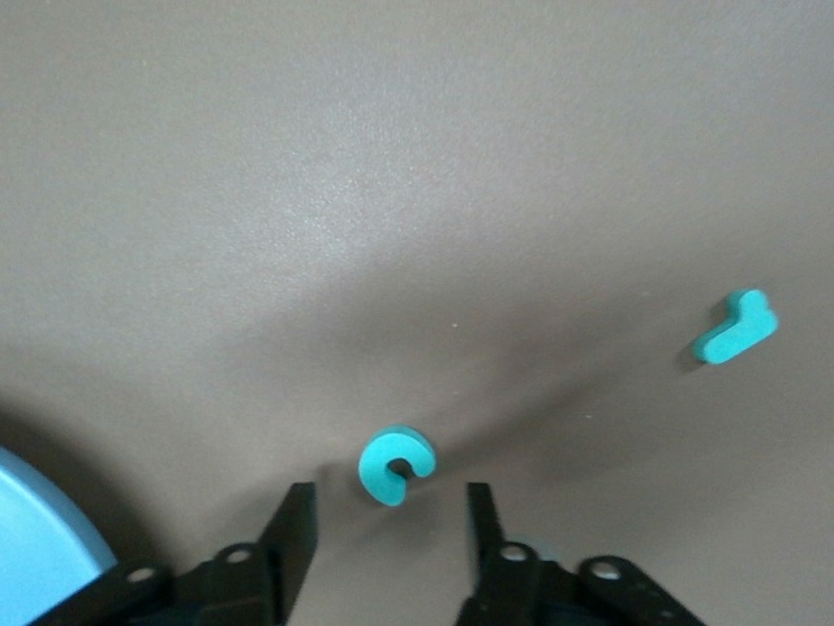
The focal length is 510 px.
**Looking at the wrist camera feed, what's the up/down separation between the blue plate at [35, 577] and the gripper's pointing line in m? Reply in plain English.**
The vertical component of the blue plate's offset from the gripper axis, in the wrist image, is 0.025 m down.

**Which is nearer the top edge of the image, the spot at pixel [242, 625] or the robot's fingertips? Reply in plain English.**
The robot's fingertips are nearer the top of the image than the spot at pixel [242, 625].

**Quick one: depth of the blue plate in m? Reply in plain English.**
The image puts the blue plate at a depth of 0.169 m.

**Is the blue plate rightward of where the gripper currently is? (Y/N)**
N.

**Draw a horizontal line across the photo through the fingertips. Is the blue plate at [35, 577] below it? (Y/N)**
Y.

